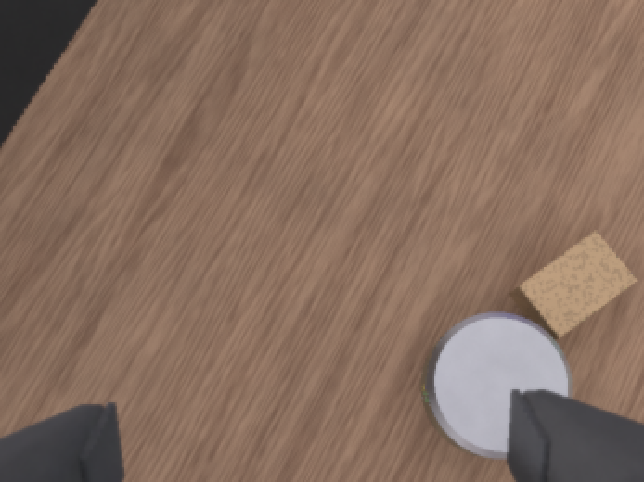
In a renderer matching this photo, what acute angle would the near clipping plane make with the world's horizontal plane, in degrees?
15

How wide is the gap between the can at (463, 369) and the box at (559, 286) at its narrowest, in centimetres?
0.5

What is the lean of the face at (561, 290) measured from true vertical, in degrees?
90

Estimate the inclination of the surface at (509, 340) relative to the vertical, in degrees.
90

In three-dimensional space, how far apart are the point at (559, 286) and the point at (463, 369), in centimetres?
8.1

